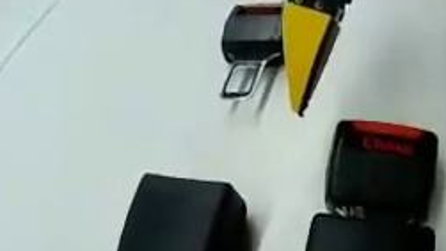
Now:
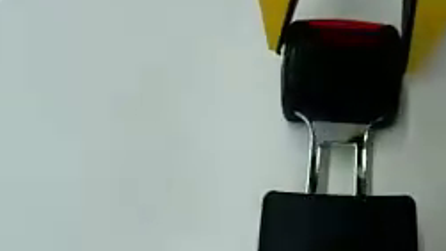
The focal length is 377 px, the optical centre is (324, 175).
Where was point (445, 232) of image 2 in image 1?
[287, 218]
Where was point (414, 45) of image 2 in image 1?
moved
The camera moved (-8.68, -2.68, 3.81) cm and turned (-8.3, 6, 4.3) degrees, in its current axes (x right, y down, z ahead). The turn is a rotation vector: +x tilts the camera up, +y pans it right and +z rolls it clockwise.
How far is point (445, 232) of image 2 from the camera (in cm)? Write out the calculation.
Same point in image 1: (287, 218)
Lens distortion: too large to triangulate
Estimated depth ~ 14.8 cm
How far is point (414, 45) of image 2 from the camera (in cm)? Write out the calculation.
Same point in image 1: it moved, so can't triangulate
Estimated depth ~ 15.6 cm
